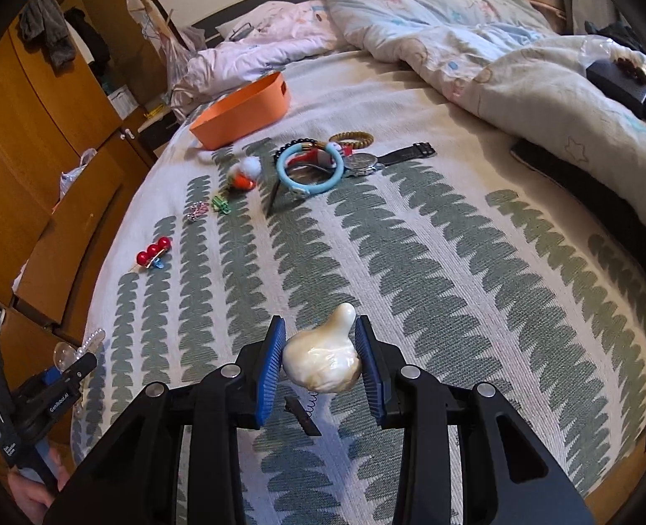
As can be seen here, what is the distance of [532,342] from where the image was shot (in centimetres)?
12.1

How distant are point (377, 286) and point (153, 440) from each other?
15.7 cm

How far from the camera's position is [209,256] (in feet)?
0.882

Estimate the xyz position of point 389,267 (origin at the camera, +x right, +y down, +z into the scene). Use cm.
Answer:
(4.7, 0.4, 18.0)

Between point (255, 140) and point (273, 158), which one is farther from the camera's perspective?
point (255, 140)

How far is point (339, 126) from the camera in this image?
0.329m

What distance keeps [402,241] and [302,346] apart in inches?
4.76

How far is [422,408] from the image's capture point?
0.201 ft

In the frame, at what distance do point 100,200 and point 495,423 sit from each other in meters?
1.300

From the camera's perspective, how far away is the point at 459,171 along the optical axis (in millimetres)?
223

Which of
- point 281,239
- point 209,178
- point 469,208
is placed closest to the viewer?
point 469,208

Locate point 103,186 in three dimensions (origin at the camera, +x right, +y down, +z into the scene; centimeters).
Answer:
(-98.4, -33.6, 81.3)

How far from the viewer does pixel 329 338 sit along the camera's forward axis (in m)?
0.107

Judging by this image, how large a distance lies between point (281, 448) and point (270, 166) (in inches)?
12.42

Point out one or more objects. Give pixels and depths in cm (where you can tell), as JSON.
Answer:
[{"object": "black-strapped wristwatch", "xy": [379, 160], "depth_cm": 25.4}, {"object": "brown beaded bracelet", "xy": [351, 138]}, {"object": "pale blue plastic bangle", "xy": [312, 168]}]

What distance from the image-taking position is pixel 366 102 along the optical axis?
0.338 meters

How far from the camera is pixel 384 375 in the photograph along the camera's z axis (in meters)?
0.079
